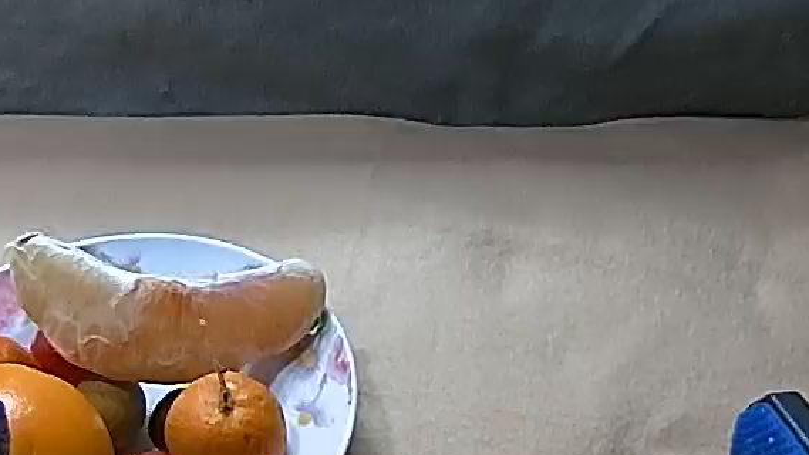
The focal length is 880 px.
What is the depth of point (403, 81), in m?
0.460
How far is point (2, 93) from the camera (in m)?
0.492
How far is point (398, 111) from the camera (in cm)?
47.1
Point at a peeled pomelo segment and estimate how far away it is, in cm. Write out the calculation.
Position in the image: (131, 327)
Opposite edges: (19, 301), (308, 330)
Size in pixels = √((308 - 19)² + (330 - 301)²) = 290 px
Physical size ≈ 9.9 cm
Depth = focal length · physical size / size in pixels = 880 · 9.9 / 290 = 30.0 cm
